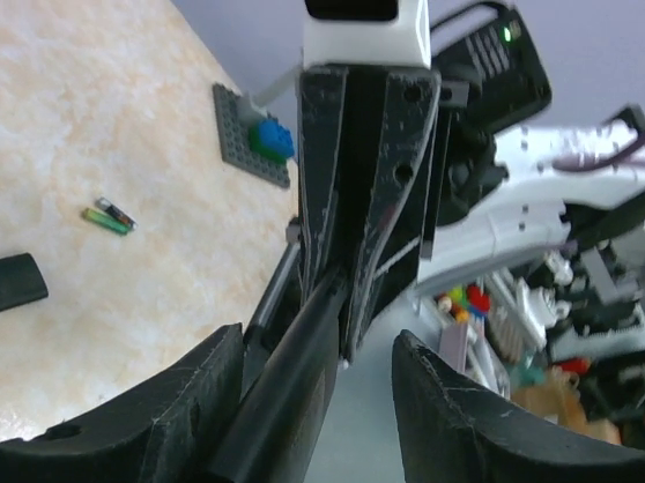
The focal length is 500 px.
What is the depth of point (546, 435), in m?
0.08
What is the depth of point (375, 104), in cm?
22.4
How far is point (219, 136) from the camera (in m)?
0.67
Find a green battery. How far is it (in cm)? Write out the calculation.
Position in the image: (98, 218)
Edges: (84, 211), (129, 232)
Span in pixels = sqrt((129 - 84)^2 + (232 - 211)^2) = 50 px
True span: about 4.4 cm
Depth = focal length * true span / span in pixels = 500 * 4.4 / 50 = 44.0 cm
